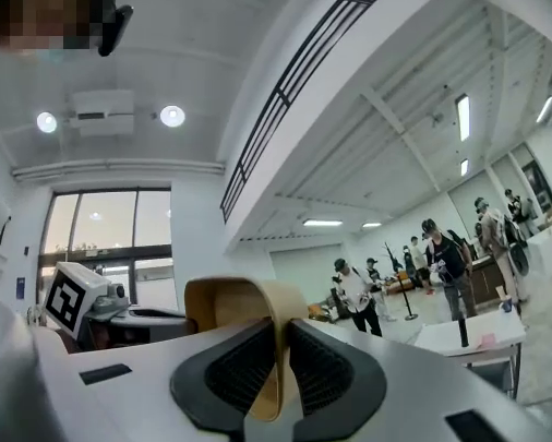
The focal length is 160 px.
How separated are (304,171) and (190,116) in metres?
3.300

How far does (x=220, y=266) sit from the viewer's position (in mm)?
3620

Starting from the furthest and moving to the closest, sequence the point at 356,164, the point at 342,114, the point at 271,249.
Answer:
the point at 271,249
the point at 356,164
the point at 342,114

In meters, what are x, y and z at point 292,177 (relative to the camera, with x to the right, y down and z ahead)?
(0.241, -0.635, 2.358)

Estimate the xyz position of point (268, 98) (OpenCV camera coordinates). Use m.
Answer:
(-0.115, -1.790, 2.151)

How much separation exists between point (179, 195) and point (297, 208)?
119.07 inches

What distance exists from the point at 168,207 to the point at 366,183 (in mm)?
4607

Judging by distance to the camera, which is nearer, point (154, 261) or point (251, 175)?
point (251, 175)

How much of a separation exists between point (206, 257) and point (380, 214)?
5.191 metres

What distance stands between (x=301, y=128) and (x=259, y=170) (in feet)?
2.995

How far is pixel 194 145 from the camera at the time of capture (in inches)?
163.19

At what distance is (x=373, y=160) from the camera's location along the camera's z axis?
2377 millimetres

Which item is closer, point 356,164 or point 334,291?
point 356,164

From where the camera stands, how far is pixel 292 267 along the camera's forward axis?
15.226 ft

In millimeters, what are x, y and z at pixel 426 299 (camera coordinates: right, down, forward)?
(3723, 1860, 2895)

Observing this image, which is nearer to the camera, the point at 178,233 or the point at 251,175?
the point at 251,175

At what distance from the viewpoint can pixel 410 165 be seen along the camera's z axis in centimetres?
262.1

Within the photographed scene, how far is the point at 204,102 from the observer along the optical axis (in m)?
3.275

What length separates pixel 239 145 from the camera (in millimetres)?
3470

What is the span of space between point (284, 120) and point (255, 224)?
7.120 feet

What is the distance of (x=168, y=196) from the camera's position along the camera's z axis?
396.6cm

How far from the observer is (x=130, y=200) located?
3427mm

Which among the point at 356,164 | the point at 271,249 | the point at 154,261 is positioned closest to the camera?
the point at 356,164
